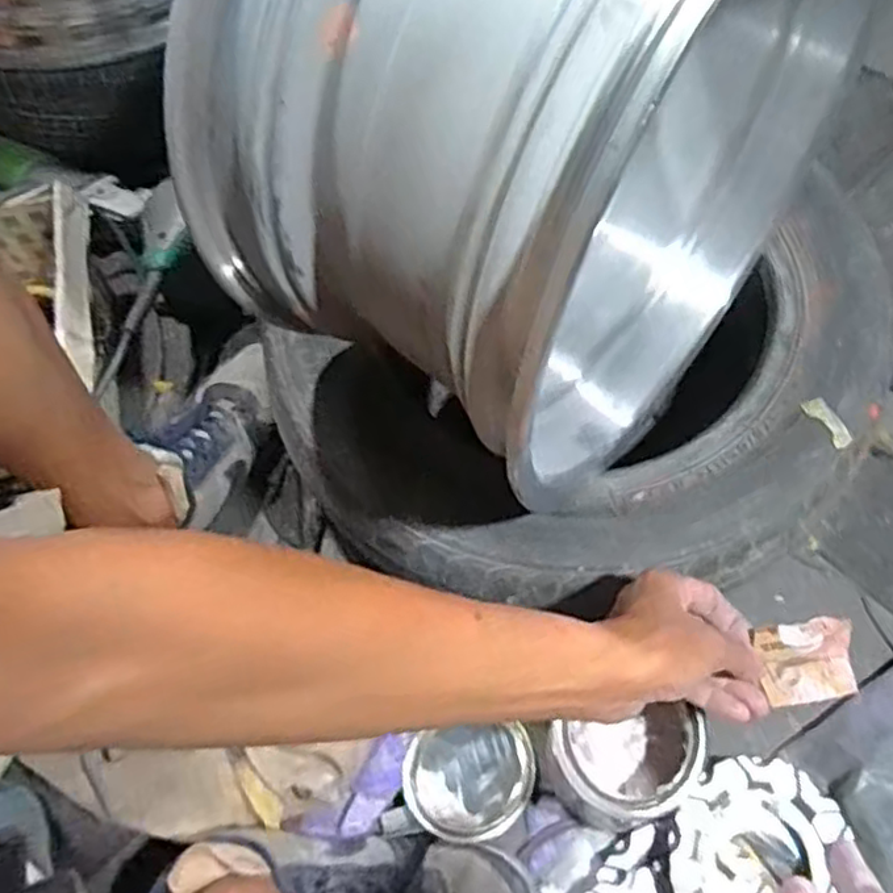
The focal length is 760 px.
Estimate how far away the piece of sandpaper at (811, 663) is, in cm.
49.0
